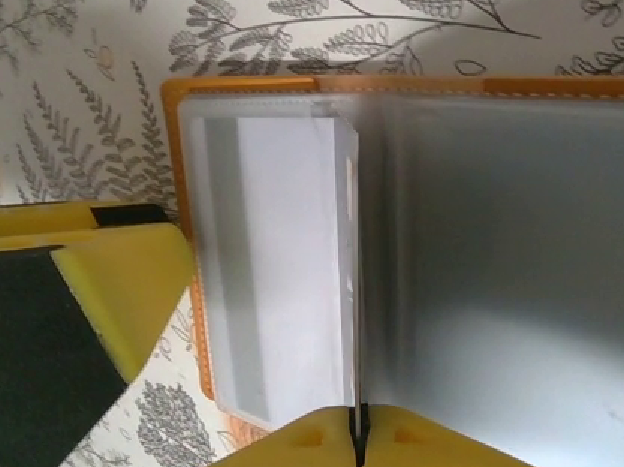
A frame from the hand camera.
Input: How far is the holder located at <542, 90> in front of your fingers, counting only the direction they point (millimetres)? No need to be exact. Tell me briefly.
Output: 38 mm forward.
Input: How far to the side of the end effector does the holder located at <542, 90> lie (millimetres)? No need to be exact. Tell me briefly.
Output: Maybe 35 mm to the right.
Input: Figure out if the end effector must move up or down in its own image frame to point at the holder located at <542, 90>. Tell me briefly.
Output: Up in the wrist-cam view.
